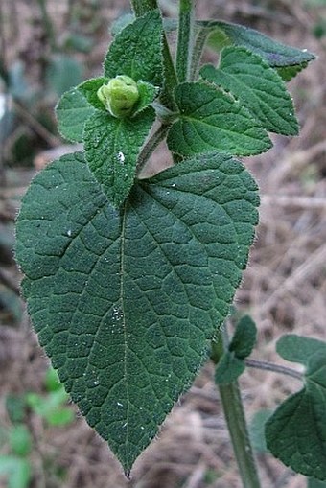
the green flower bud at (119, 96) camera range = 0.329m.
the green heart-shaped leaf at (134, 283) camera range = 0.322m.
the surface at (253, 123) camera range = 0.334m.
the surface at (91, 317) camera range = 0.322m.
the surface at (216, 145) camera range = 0.339m.
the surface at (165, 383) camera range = 0.315m.
